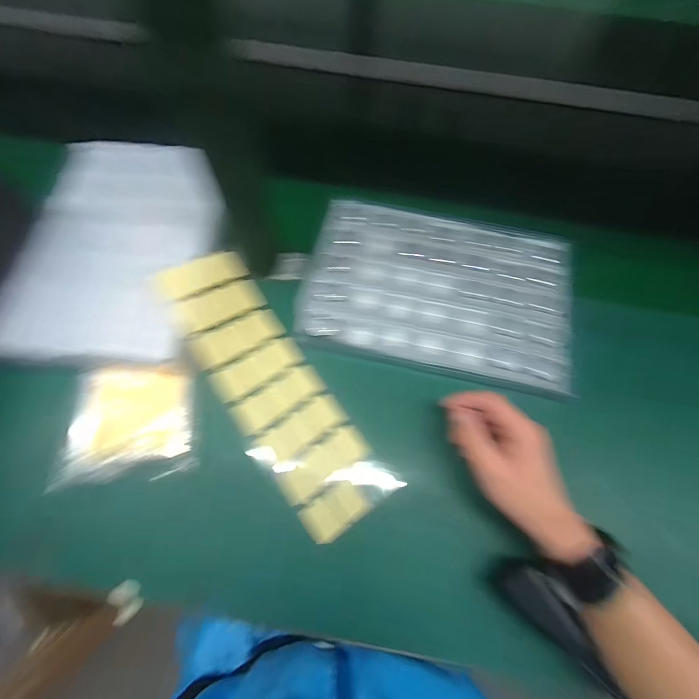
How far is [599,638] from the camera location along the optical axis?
26.7cm

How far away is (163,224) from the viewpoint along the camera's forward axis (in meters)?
0.453

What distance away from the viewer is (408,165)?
116.7cm

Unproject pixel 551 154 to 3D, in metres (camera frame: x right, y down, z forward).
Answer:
(0.567, -0.548, 0.950)

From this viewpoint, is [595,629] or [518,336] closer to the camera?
[595,629]

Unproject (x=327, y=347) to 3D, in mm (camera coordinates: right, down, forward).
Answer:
(-25, -2, 391)

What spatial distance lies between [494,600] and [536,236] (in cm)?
43.3

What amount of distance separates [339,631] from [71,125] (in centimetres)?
183.5

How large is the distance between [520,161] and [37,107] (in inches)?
64.24

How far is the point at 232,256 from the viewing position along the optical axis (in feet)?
1.313

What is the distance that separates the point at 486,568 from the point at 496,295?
0.303 metres

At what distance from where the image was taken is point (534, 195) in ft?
3.365

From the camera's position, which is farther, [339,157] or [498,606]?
[339,157]

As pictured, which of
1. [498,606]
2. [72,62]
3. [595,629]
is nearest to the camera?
[595,629]

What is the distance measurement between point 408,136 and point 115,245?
3.331ft

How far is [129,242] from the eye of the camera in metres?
0.434

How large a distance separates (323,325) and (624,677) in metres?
0.391

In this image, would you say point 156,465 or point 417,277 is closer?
point 156,465

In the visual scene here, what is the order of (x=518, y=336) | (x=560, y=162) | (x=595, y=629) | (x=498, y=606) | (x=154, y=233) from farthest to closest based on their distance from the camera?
(x=560, y=162) > (x=154, y=233) > (x=518, y=336) > (x=498, y=606) > (x=595, y=629)

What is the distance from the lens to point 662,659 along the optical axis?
24.8cm

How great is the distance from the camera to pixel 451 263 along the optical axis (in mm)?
434

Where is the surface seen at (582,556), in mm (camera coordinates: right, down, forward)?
(183, 163, 266)

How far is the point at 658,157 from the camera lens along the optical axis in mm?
809
